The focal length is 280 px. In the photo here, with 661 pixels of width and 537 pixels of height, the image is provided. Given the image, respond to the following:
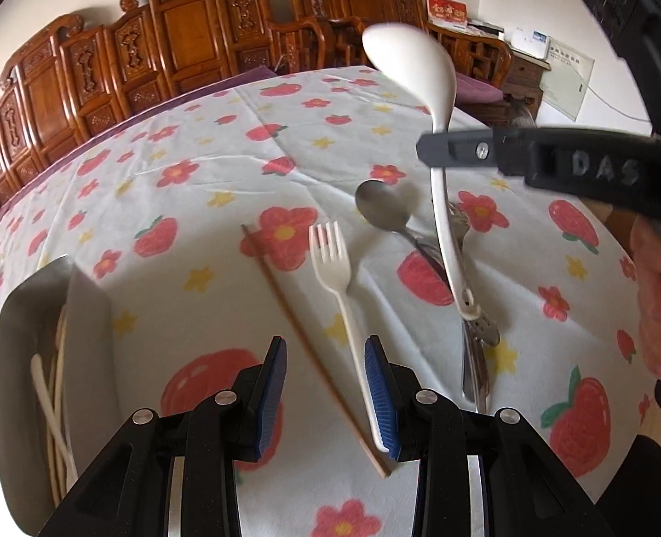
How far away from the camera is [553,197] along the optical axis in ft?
0.850

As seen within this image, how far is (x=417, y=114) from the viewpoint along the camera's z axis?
366mm

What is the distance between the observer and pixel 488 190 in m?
0.257

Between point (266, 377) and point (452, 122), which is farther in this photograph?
point (452, 122)

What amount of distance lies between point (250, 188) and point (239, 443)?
238 millimetres

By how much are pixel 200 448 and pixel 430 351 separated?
0.466ft

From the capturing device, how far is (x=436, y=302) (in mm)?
181

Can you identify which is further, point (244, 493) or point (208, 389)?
point (208, 389)

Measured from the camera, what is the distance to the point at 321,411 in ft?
0.467

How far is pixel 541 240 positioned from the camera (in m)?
0.215

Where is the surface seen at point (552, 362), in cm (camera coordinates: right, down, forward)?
(15.9, 6.6, 14.7)

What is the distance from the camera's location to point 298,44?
0.680 metres

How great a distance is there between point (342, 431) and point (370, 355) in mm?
59

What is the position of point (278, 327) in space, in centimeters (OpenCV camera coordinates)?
(-3.3, 3.7, 17.4)

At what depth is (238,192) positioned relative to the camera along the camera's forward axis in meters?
0.256

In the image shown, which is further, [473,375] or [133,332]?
[133,332]

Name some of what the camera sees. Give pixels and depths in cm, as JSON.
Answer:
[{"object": "grey utensil tray", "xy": [88, 310], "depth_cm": 14.3}, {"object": "white plastic fork", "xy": [334, 264], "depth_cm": 20.1}, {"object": "wooden chopstick", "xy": [299, 333], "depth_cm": 17.1}, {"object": "metal spoon", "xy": [382, 209], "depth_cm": 22.0}]

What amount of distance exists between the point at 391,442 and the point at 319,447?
7.9 centimetres
